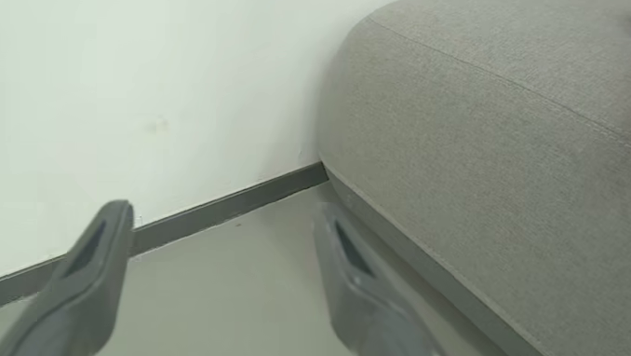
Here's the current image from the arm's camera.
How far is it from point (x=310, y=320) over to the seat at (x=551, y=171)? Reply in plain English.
The distance separating point (x=310, y=320) and the seat at (x=551, y=171) is roughly 34.3 centimeters.

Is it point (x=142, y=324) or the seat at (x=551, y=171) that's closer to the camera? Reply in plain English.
In the depth comparison of point (x=142, y=324) and the seat at (x=551, y=171), the closer one is the seat at (x=551, y=171).

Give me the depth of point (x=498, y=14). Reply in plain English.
Point (x=498, y=14) is at a depth of 55.7 centimeters.

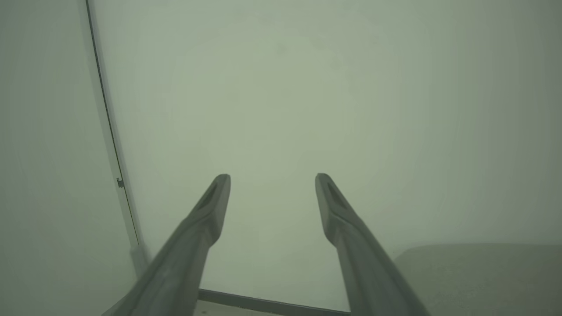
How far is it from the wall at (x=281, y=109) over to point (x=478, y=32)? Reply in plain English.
The distance separating the wall at (x=281, y=109) and point (x=478, y=32) is roughly 44.5 centimeters.

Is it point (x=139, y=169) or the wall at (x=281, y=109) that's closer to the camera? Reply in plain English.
In the depth comparison of point (x=139, y=169) and the wall at (x=281, y=109), the closer one is the wall at (x=281, y=109).

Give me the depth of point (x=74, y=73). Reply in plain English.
Point (x=74, y=73) is at a depth of 65.5 centimeters.

